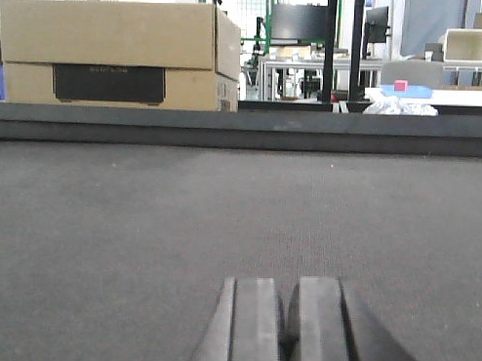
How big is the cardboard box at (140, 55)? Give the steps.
Actual size ≈ 49.6 cm
Edge pixels: (1, 51), (239, 58)
Size in the image = sqrt((239 - 1)^2 + (58 - 51)^2) = 238 px
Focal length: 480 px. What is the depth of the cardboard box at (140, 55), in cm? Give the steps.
Depth = focal length * actual size / size in the image = 480 * 49.6 / 238 = 100.0 cm
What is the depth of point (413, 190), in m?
0.751
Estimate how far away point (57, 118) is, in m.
1.009
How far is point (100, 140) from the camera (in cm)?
102.8
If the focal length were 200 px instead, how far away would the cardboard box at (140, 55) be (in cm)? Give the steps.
Depth = focal length * actual size / size in the image = 200 * 49.6 / 238 = 41.7 cm
